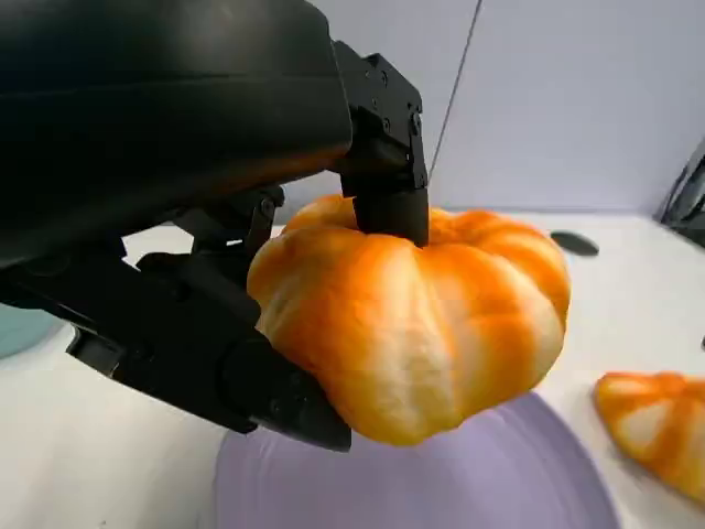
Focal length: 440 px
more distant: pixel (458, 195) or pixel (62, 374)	Pixel (458, 195)
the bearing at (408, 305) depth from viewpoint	No bearing visible
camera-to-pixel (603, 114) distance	53.7 centimetres
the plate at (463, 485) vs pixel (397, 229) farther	The plate at (463, 485)
